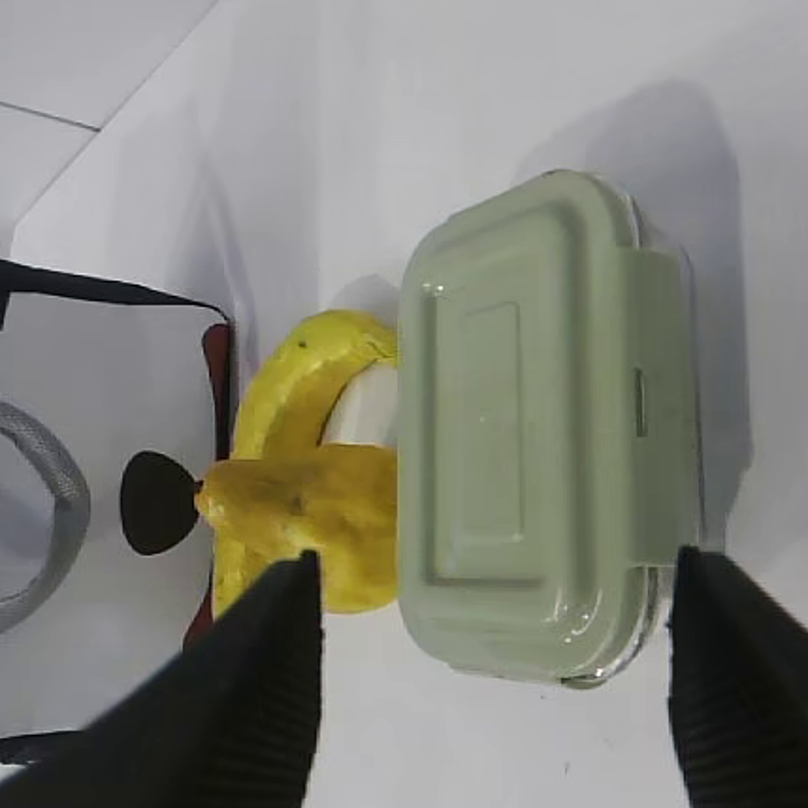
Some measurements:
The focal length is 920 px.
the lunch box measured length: 140 millimetres
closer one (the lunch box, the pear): The lunch box
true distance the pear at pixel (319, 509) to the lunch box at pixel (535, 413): 121 millimetres
